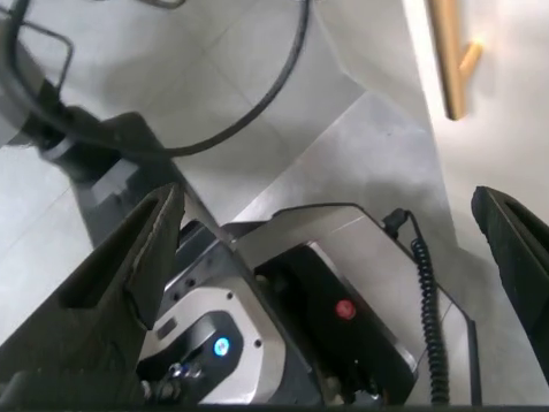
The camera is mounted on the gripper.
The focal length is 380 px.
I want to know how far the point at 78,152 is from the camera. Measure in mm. 508mm
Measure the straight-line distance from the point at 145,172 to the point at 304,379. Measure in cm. 34.7cm
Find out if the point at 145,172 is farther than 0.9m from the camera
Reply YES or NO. NO
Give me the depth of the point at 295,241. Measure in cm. 66.2cm
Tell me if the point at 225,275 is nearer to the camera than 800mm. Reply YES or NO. YES
